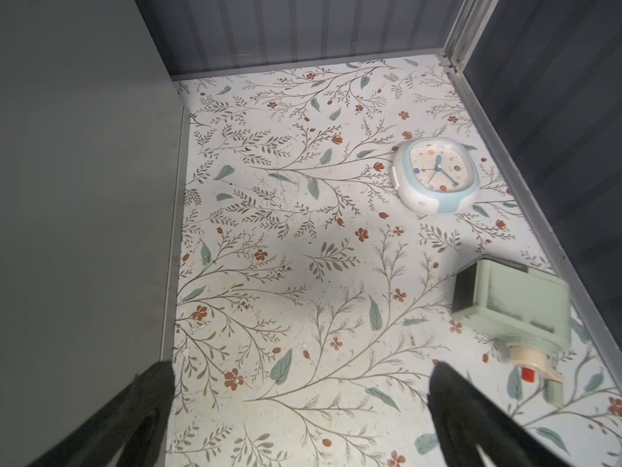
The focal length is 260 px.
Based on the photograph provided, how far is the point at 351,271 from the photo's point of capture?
31.2 cm

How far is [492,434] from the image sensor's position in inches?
2.74

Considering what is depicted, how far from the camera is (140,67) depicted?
0.28m

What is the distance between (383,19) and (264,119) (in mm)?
279

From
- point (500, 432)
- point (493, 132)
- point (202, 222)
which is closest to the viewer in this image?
point (500, 432)

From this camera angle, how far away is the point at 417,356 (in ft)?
0.90

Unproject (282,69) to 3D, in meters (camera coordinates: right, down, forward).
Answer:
(-0.054, -0.280, 0.468)

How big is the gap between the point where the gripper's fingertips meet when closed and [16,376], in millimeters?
147

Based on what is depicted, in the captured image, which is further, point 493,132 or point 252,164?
point 493,132

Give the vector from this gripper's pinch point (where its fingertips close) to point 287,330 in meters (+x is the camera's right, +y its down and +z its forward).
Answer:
(-0.022, 0.049, 0.188)

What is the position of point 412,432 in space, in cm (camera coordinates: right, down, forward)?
(9.3, 17.2, 24.9)

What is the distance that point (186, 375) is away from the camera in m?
0.26

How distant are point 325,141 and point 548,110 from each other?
0.31 meters

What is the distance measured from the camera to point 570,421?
0.835 feet

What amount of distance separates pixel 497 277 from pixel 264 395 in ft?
0.81

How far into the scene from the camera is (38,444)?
13.4cm

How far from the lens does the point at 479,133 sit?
0.41 meters

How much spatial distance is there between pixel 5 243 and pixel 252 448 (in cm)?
23.6

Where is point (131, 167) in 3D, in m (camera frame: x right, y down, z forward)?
(-0.174, -0.060, 0.246)

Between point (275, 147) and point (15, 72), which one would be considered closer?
point (15, 72)

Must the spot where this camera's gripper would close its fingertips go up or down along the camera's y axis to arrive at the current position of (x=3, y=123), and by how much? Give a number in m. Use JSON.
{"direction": "up", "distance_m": 0.103}

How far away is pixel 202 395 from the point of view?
0.26 m

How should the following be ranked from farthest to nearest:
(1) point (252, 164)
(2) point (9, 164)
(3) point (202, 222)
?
(1) point (252, 164) > (3) point (202, 222) > (2) point (9, 164)

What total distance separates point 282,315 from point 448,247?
0.21 meters

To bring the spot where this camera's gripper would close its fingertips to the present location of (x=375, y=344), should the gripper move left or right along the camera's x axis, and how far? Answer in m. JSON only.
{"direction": "right", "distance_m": 0.071}

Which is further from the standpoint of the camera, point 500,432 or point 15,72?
point 15,72

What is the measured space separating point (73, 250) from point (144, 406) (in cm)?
15.0
